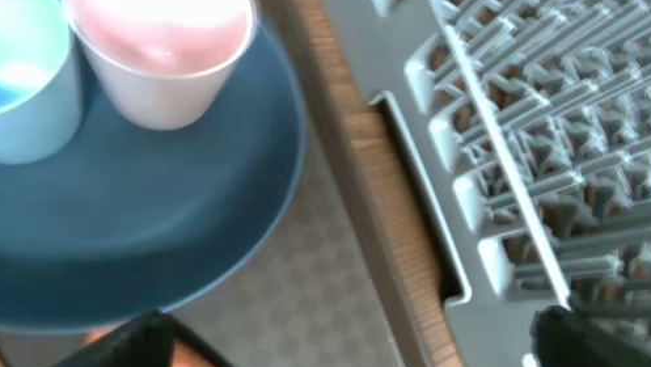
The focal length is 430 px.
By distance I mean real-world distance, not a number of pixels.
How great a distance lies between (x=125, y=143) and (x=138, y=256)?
6.7 cm

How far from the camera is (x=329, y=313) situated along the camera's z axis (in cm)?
27.0

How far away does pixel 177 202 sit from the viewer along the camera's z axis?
0.257 metres

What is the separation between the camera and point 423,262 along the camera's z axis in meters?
0.300

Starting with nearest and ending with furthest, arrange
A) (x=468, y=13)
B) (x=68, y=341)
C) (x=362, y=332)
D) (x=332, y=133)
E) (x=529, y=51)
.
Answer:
(x=68, y=341), (x=362, y=332), (x=332, y=133), (x=468, y=13), (x=529, y=51)

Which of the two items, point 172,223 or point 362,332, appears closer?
point 172,223

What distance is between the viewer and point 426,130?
264 millimetres

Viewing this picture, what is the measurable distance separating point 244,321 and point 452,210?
0.142 meters

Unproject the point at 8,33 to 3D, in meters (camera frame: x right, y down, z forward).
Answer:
(-0.163, -0.077, 0.227)

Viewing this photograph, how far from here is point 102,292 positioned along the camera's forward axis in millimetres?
213

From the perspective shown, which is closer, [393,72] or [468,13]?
[393,72]

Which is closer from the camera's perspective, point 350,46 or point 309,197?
point 309,197

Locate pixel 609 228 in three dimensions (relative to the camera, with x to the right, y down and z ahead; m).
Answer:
(0.240, 0.038, 0.342)

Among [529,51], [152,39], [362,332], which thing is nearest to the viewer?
[152,39]

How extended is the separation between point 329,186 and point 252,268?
7.4 centimetres

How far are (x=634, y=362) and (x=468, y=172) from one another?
195 millimetres

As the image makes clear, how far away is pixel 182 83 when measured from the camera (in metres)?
0.202

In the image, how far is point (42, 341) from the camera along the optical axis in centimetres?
21.9

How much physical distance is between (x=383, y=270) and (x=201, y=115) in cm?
15.3

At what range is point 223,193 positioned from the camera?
0.265 meters

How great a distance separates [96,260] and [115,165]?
0.178ft

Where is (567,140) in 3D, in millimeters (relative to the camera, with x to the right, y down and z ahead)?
(212, -37, 357)

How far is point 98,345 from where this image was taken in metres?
0.077
